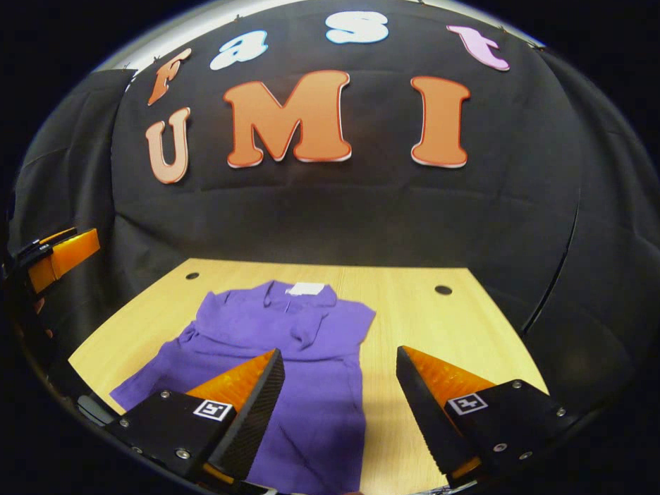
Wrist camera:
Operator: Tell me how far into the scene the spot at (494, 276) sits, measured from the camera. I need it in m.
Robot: Approximately 0.652 m
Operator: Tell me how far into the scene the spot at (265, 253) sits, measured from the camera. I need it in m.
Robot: Approximately 0.765 m
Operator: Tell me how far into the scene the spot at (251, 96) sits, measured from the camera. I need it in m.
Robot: Approximately 0.450 m
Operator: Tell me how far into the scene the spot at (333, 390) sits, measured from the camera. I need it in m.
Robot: Approximately 0.295 m
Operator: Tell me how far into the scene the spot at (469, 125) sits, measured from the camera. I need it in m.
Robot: Approximately 0.425 m
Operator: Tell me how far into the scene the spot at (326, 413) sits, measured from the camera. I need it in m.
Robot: Approximately 0.246 m
